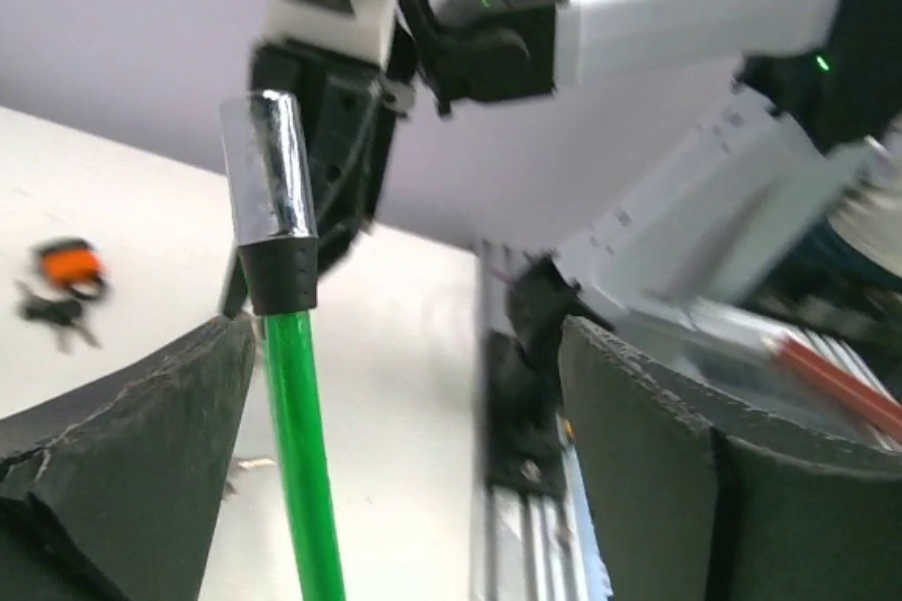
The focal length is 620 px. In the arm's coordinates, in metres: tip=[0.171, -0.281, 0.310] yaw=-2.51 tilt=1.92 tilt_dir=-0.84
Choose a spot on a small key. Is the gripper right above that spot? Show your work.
Small key: at (64, 313)
Going straight down, the gripper lands: below the image
Gap right in the image ≈ -0.221 m
Gap up in the image ≈ 0.286 m
Image right, in the arm's axes = (cos(yaw), sin(yaw)) = (cos(-2.51), sin(-2.51)) = (-0.807, -0.590)
Image up, in the arm's axes = (-sin(yaw), cos(yaw)) = (0.590, -0.807)
Move = gap right × image right + gap up × image up = -0.221 × (-0.807, -0.590) + 0.286 × (0.590, -0.807) = (0.347, -0.100) m
New position = tip + move = (0.171, -0.281) + (0.347, -0.100) = (0.518, -0.381) m
Distance to move = √(0.347² + (-0.100)²) = 0.361 m
Lined up (within 0.02 m)? 0.361 ≥ 0.02, so no
